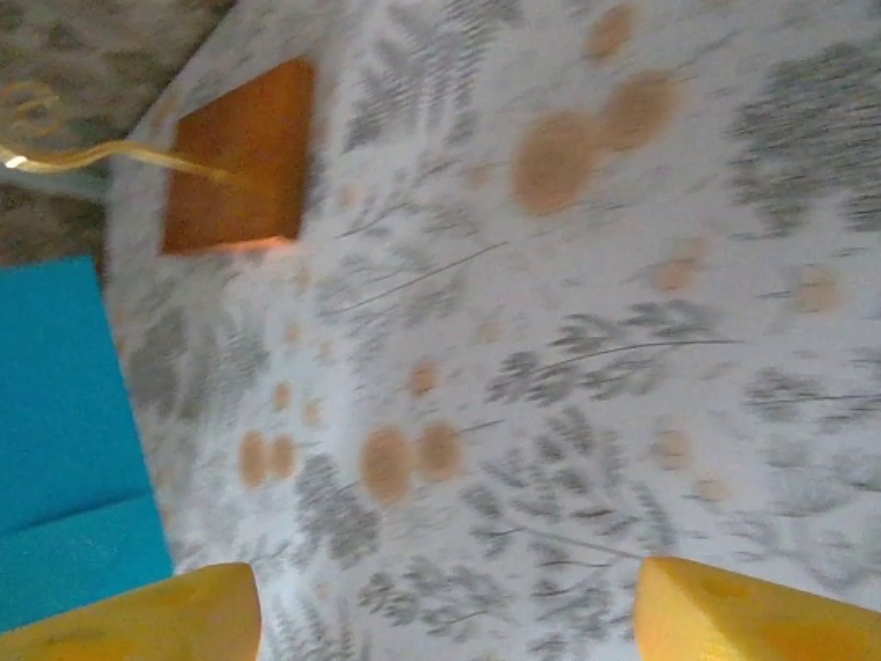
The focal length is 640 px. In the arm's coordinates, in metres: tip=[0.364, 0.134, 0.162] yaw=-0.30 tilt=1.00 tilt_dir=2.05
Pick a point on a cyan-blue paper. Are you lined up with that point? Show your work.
Cyan-blue paper: at (35, 508)
Going straight down, the gripper lands at: (802, 526)
Gap right in the image ≈ -0.220 m
Gap up in the image ≈ 0.008 m
Image right, in the arm's axes = (cos(yaw), sin(yaw)) = (cos(-0.30), sin(-0.30)) = (0.955, -0.296)
Image up, in the arm's axes = (-sin(yaw), cos(yaw)) = (0.296, 0.955)
Move = gap right × image right + gap up × image up = -0.220 × (0.955, -0.296) + 0.008 × (0.296, 0.955) = (-0.208, 0.073) m
Target = tip + move = (0.364, 0.134) + (-0.208, 0.073) = (0.156, 0.207) m
Length of the move = √((-0.208)² + 0.073²) = 0.220 m
Lined up (within 0.02 m)? 0.220 ≥ 0.02, so no
